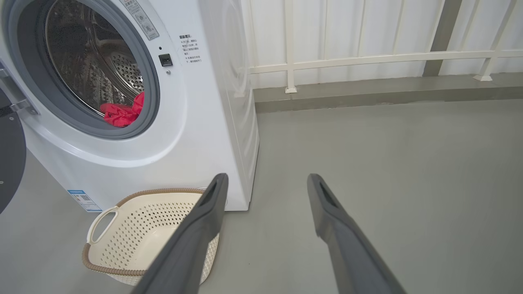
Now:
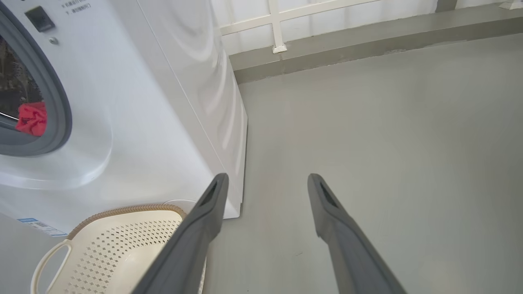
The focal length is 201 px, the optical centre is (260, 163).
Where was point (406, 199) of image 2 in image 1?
[377, 212]
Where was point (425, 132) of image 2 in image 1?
[399, 166]
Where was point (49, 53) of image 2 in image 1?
[161, 78]
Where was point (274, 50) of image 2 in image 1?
[286, 91]
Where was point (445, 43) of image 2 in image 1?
[427, 101]
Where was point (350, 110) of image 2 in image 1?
[343, 144]
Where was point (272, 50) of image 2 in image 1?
[284, 90]
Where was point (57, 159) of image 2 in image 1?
[129, 144]
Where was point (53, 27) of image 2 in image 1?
[171, 65]
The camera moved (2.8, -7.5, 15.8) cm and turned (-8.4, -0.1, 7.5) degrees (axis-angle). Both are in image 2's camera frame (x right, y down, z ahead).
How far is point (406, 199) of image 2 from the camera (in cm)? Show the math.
Same point in image 1: (377, 212)
Lens distortion: small
Without the rotation = (377, 212) rotated by (8.4, 0.1, -7.5) degrees = (379, 166)
Disparity in y = 166 - 199 = -33 px
Pixels from centre = 166 - 163 = 3 px
Depth = (focal length · move down - pixels from centre · move ahead) / disparity = (201 · (-7.5) - 3 · 15.8) / (-33) = (-1507.5 - 47.4) / (-33) = -1554.9 / (-33) = 47.1 cm
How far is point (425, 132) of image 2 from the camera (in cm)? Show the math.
Same point in image 1: (399, 166)
Lens distortion: too large to triangulate
Depth by eye ≈ 58.4 cm
